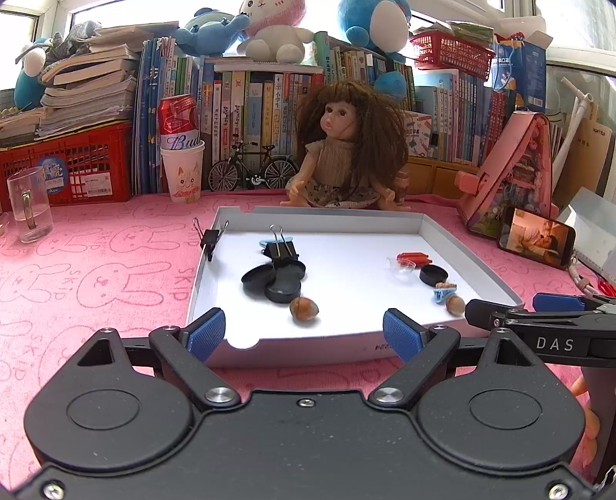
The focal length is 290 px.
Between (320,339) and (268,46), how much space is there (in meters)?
0.550

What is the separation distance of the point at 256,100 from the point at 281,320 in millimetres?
440

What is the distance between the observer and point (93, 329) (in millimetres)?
188

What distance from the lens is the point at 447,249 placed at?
353 mm

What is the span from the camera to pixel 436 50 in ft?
1.686

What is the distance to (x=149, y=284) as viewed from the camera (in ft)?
0.837

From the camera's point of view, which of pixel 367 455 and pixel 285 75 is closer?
pixel 367 455

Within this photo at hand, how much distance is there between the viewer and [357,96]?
15.57 inches

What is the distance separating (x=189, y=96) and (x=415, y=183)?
18.86 inches

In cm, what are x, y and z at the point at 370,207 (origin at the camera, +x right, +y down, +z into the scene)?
(11.0, -6.2, 48.8)

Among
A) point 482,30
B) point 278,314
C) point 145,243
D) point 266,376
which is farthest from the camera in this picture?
point 482,30

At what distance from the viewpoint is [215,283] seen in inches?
10.32

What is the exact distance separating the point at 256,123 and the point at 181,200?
210 mm

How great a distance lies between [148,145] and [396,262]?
1.522 feet

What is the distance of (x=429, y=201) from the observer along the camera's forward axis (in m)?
0.587

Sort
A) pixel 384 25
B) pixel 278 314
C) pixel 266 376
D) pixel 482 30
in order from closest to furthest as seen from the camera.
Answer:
pixel 266 376
pixel 278 314
pixel 482 30
pixel 384 25

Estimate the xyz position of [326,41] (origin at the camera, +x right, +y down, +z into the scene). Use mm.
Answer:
(40, -405, 475)

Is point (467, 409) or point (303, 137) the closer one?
point (467, 409)

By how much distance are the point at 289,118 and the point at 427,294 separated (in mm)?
412

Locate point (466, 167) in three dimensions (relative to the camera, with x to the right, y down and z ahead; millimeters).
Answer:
(387, -181, 601)

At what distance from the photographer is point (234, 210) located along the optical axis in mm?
365

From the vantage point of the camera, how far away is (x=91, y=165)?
1.342ft

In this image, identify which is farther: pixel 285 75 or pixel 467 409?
pixel 285 75
